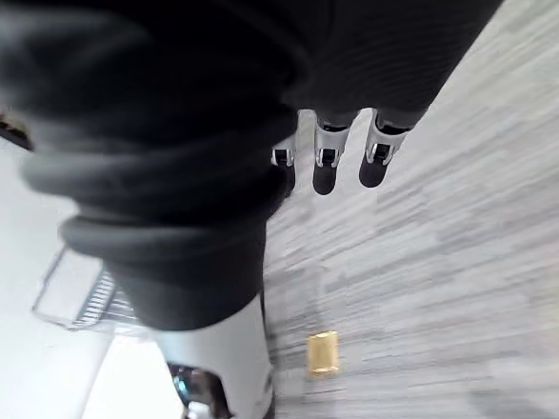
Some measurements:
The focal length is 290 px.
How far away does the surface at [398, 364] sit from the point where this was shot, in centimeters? In camera coordinates, the surface at [398, 364] has a depth of 56.5 centimeters.
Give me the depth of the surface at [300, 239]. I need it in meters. The surface at [300, 239] appears at a camera distance of 0.964 meters.
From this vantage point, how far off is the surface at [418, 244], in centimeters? The z-distance from the camera to the surface at [418, 244] is 64.9 centimeters.
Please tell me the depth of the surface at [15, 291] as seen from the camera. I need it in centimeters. The camera is separated from the surface at [15, 291] by 103.0 centimeters.
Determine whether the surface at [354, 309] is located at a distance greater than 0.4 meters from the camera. Yes.
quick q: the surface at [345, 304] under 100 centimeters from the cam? Yes.
